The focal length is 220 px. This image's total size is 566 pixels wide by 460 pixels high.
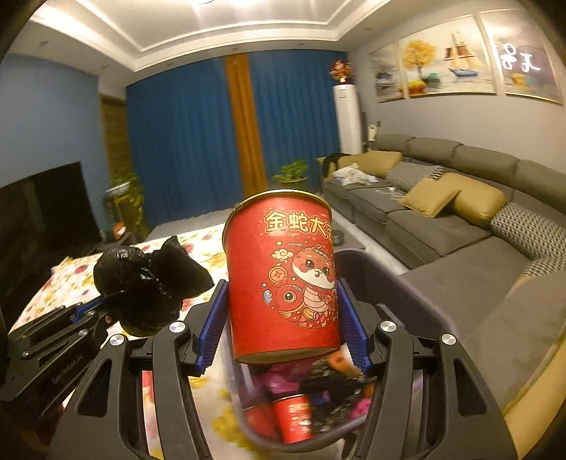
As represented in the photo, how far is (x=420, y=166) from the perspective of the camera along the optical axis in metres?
1.727

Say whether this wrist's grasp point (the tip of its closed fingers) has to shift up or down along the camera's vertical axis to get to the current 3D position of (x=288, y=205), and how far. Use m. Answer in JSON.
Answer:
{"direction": "up", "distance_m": 0.050}

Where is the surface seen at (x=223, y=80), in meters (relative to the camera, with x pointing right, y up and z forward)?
(-0.873, 2.276, 2.628)

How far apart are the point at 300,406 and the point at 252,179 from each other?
127.16 inches

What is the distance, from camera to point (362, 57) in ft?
7.787

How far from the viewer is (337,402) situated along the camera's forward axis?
253 mm

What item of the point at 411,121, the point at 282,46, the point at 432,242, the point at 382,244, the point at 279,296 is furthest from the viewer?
the point at 282,46

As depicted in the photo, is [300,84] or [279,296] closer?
[279,296]

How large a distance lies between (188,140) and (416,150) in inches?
119.25

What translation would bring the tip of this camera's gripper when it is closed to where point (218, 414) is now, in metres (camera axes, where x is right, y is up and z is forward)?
(-0.066, -0.153, 0.032)

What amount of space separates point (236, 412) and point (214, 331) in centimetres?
11.7

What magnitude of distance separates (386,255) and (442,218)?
0.555 metres

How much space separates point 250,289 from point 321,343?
1.59 inches

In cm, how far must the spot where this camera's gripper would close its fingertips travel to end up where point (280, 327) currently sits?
4.5

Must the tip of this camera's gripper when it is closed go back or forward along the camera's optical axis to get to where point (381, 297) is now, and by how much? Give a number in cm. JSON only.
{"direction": "forward", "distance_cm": 16.3}

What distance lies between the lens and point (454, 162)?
141.1cm

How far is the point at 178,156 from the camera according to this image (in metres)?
2.922

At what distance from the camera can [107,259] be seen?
0.110m

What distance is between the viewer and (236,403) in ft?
0.452

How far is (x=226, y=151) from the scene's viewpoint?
10.014 feet

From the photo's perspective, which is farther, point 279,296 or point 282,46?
point 282,46

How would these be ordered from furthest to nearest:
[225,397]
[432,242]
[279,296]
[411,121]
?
[411,121]
[432,242]
[225,397]
[279,296]

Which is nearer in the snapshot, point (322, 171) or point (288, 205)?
point (288, 205)

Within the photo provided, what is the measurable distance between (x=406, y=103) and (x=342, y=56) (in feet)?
5.456

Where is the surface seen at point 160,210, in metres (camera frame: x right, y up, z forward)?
(-1.947, 0.344, 3.129)

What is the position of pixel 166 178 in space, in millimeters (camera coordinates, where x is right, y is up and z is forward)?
(-1772, 819, 2995)

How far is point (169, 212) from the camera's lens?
125.10 inches
